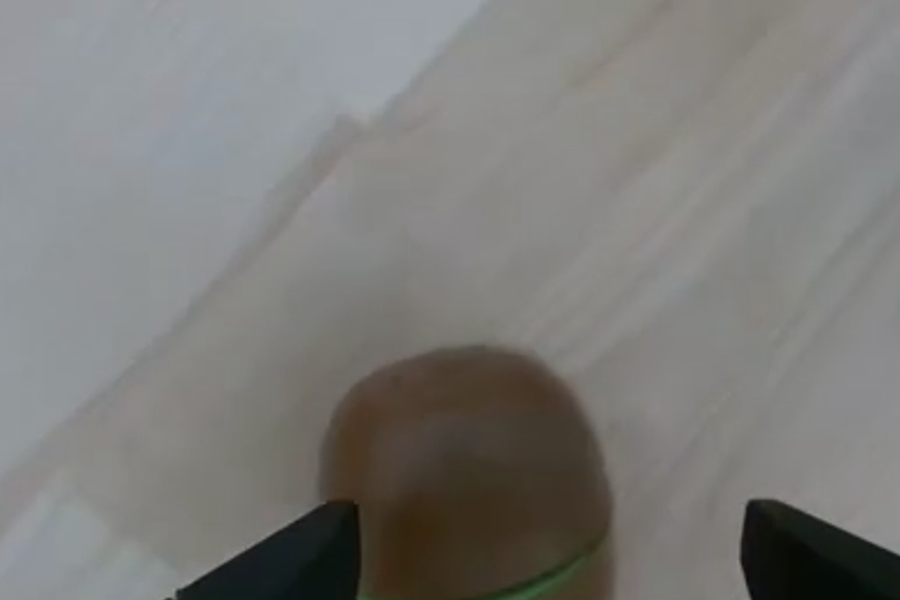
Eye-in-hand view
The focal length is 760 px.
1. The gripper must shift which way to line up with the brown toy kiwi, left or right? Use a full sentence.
For alignment with the brown toy kiwi, the direction of travel is left.
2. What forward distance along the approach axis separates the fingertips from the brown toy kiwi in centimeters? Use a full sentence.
The forward distance from the fingertips along the gripper's axis to the brown toy kiwi is 1.6 centimeters.
